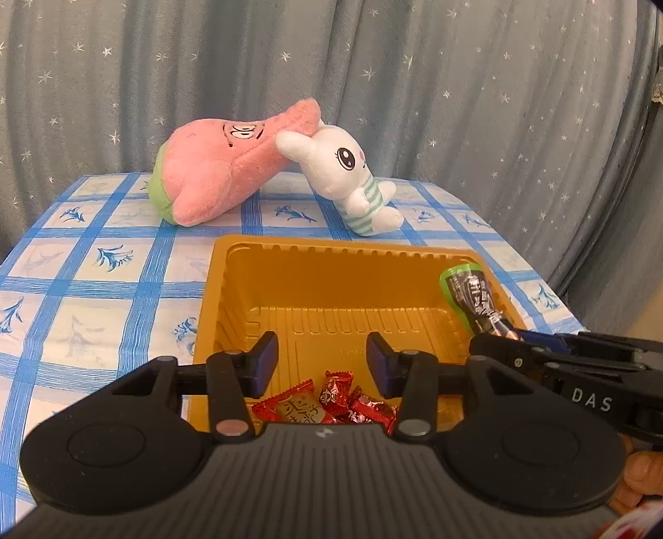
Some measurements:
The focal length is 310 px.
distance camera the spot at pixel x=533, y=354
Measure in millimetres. 136
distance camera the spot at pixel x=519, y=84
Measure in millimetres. 564
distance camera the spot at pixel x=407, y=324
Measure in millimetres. 309
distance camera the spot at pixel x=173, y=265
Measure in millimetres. 314
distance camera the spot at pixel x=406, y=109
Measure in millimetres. 545
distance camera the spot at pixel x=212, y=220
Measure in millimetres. 397
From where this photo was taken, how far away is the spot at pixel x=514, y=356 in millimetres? 149
